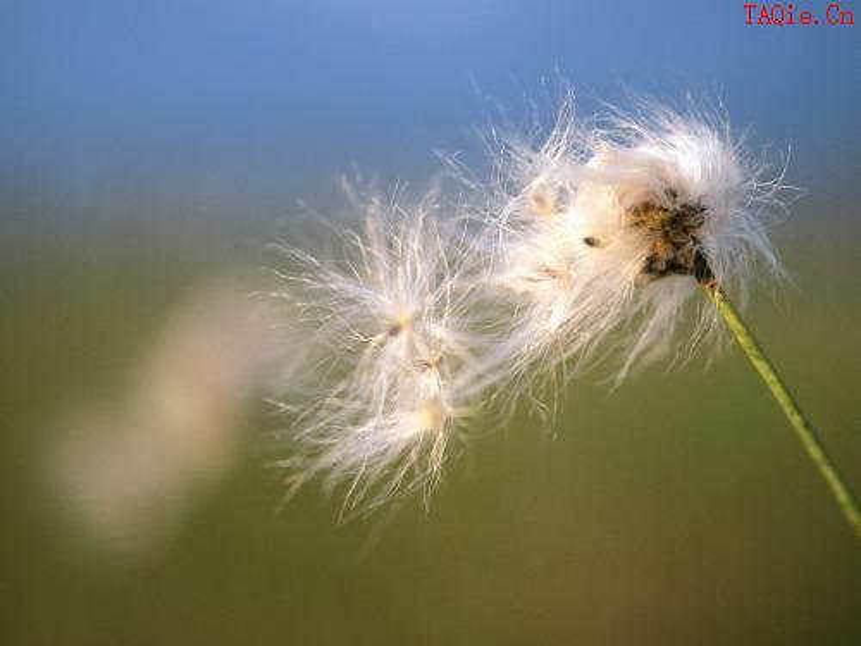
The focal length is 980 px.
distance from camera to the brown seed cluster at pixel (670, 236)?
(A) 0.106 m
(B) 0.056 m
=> A
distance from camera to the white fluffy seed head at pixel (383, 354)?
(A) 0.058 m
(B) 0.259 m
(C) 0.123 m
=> C
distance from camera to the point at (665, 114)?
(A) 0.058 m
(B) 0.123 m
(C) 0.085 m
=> B
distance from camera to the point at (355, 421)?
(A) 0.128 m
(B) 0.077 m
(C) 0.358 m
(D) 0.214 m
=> A
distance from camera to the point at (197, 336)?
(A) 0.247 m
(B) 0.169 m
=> B
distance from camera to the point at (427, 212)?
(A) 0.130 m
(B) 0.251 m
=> A
